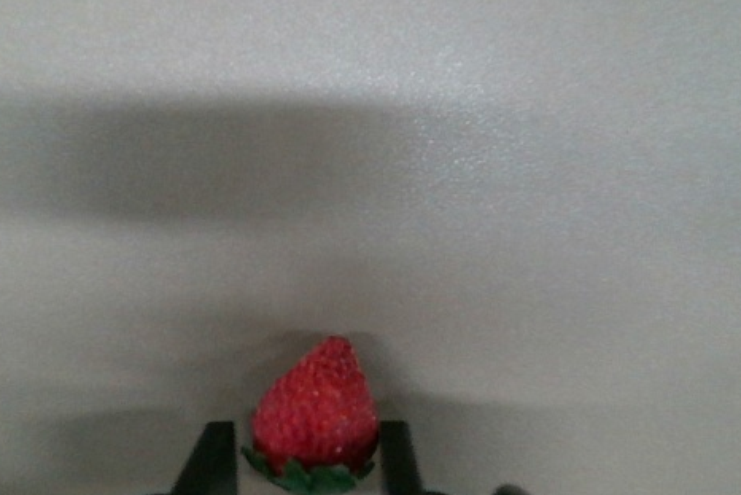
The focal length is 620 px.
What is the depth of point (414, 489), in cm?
12.5
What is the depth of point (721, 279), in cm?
16.6
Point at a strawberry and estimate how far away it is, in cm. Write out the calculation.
Location: (317, 420)
Edge pixels: (270, 478), (366, 382)
Span in pixels = √((366 − 270)² + (478 − 382)²) = 136 px
Actual span ≈ 3.3 cm
Distance from the camera = focal length × actual span ÷ span in pixels = 620 × 3.3 ÷ 136 = 15.0 cm
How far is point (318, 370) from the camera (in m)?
0.148
